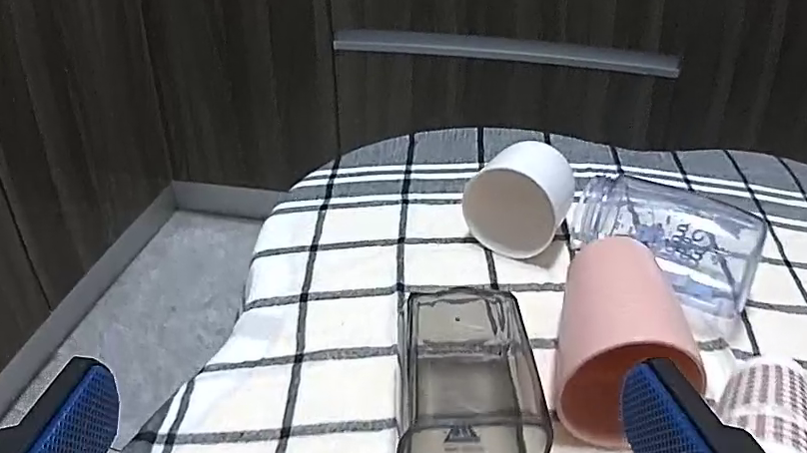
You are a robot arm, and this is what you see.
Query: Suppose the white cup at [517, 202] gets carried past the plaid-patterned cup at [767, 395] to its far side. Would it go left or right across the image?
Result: right
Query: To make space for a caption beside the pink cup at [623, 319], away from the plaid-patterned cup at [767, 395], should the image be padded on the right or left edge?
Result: left
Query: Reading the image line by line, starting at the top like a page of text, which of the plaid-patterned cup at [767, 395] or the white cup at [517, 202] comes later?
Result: the plaid-patterned cup
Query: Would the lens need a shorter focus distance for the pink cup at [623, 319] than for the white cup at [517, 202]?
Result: yes
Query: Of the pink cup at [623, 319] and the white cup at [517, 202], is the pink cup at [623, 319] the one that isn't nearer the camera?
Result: no
